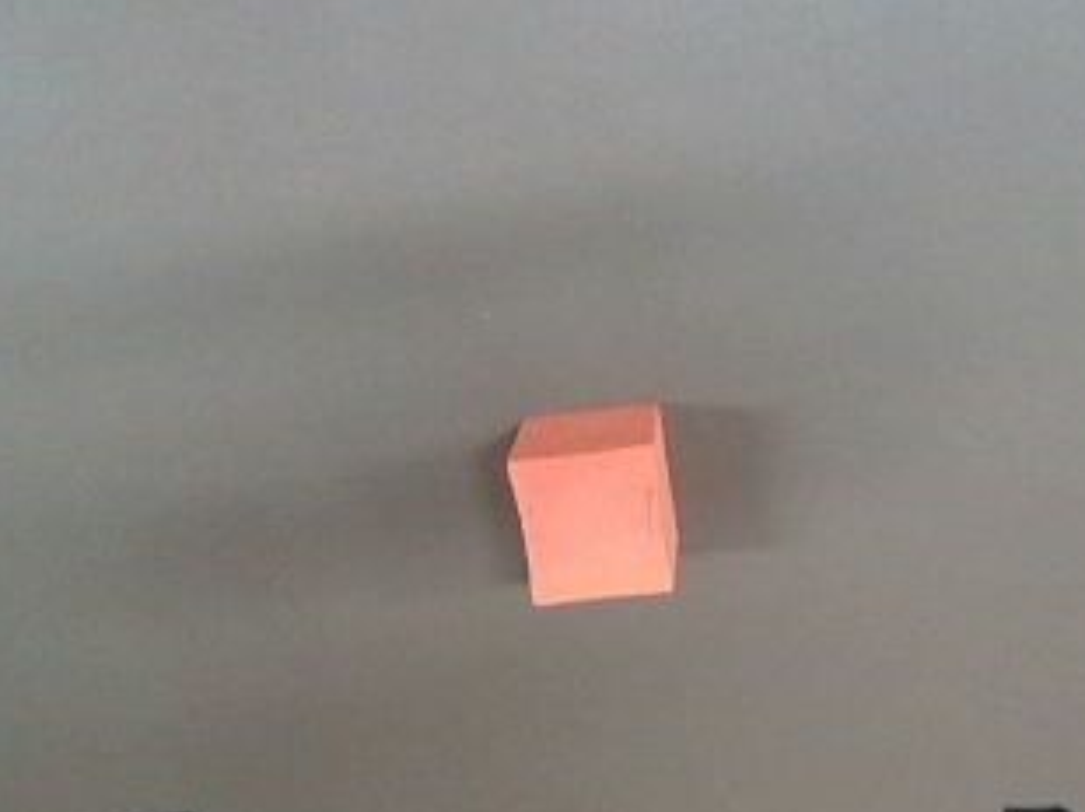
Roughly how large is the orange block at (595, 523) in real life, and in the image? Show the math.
Physical size ≈ 7.7 cm
Edges: (580, 414), (606, 598)
Apparent size = √((606 − 580)² + (598 − 414)²) = 186 px
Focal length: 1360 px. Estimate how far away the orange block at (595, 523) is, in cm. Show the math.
Depth = focal length × physical size / apparent size = 1360 × 7.7 / 186 = 56.3 cm
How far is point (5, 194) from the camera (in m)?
0.575
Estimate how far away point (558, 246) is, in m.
0.576
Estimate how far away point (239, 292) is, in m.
0.583
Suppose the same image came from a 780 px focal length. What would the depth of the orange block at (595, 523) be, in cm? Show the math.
Depth = focal length × physical size / apparent size = 780 × 7.7 / 186 = 32.3 cm
